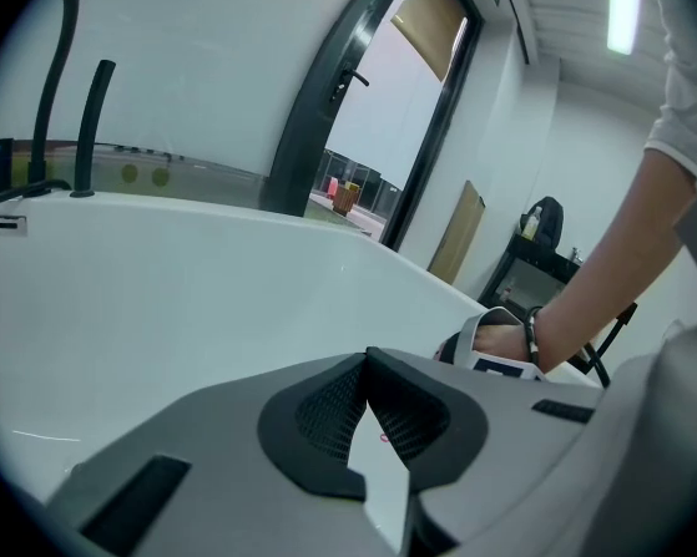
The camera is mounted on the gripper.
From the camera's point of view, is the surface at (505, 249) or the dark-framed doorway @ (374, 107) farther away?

the surface at (505, 249)

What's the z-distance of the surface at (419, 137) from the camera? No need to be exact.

96 cm

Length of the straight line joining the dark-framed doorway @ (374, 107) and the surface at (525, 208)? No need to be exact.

143 cm

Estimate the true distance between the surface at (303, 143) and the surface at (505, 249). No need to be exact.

150 cm

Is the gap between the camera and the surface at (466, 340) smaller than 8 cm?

no

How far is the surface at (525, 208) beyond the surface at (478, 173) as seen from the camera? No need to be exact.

15 cm

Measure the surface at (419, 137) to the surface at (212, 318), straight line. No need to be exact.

135 cm

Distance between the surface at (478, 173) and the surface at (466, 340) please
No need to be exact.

130 cm

